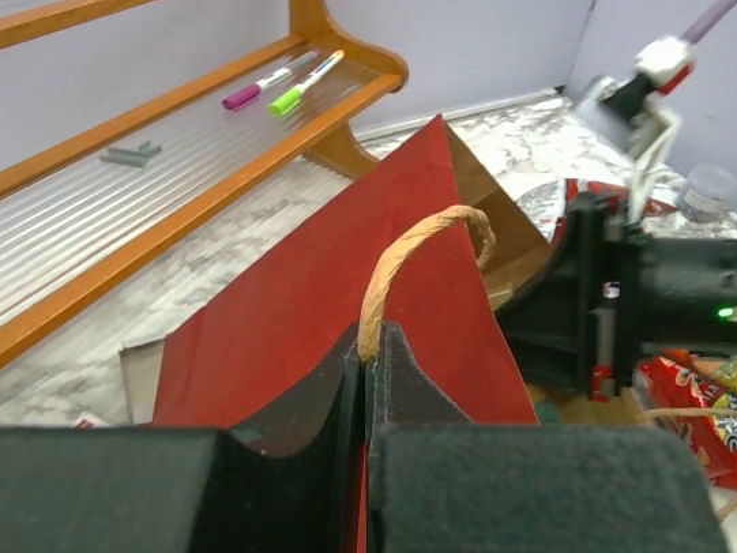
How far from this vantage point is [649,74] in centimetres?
22.8

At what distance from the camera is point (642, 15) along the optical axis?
0.770 metres

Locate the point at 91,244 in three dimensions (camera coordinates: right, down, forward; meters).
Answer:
(-0.182, -0.021, 0.359)

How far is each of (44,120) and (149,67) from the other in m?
0.111

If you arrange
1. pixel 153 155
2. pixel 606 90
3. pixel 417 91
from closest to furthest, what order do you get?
pixel 606 90, pixel 153 155, pixel 417 91

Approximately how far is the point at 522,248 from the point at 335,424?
0.936 feet

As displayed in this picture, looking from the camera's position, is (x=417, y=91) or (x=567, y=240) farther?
(x=417, y=91)

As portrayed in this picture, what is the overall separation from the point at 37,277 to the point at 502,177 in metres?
0.551

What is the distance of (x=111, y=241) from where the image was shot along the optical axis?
0.363m

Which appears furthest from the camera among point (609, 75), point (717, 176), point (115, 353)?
point (609, 75)

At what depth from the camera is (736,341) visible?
231 millimetres

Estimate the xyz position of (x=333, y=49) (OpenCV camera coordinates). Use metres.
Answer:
(-0.038, -0.243, 0.569)

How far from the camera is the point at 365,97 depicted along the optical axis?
0.508 m

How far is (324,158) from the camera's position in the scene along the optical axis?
67.9cm

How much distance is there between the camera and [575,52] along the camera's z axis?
2.909 feet

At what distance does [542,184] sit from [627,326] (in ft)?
1.645

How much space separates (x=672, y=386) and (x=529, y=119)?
0.524 metres

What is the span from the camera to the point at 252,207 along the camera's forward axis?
62.4 centimetres

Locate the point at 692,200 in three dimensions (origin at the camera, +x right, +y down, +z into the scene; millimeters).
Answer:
(423, -99, 668)

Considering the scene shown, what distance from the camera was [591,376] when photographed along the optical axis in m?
0.259

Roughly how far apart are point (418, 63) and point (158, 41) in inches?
13.63

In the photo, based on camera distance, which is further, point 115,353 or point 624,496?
point 115,353

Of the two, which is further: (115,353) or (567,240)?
(115,353)
